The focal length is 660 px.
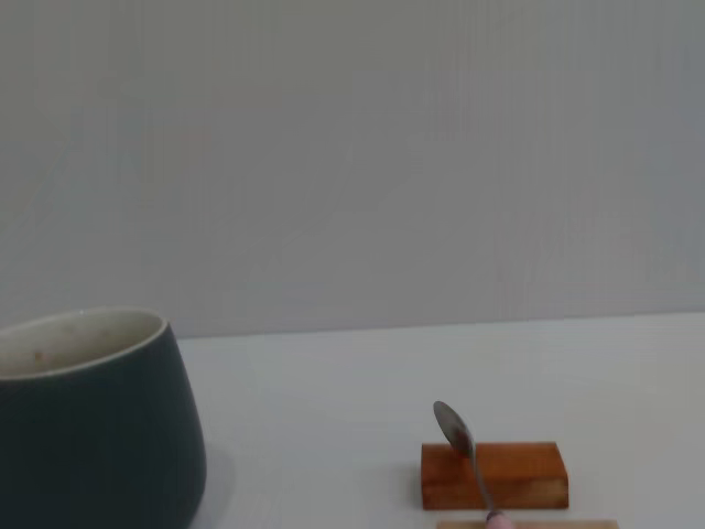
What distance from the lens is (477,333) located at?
494 millimetres

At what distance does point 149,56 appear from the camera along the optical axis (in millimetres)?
461

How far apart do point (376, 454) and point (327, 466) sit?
0.084 feet

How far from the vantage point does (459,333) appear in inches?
19.58

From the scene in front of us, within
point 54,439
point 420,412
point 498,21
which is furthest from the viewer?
point 498,21

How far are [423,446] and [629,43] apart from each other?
31.0 centimetres

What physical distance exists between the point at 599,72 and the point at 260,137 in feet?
0.778

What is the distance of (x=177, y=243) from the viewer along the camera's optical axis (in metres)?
0.503

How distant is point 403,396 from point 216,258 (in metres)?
0.192

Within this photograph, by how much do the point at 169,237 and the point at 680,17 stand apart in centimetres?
38.6

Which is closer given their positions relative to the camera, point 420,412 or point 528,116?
point 420,412

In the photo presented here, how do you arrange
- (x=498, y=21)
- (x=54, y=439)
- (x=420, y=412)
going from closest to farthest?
(x=54, y=439) → (x=420, y=412) → (x=498, y=21)

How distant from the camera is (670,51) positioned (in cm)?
44.9

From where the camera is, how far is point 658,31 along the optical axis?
44.6 cm

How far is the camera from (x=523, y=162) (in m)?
0.475

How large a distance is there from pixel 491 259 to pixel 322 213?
0.430 feet

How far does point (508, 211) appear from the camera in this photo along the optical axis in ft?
1.595

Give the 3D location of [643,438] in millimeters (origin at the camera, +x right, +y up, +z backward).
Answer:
(140, -85, -332)

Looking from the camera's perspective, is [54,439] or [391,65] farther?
[391,65]

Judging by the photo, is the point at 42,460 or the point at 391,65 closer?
the point at 42,460

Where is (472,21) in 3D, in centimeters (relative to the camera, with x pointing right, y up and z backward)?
(7.5, 16.3, -44.8)

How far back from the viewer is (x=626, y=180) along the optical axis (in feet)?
1.562

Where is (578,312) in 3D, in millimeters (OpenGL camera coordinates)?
(166, -35, -508)
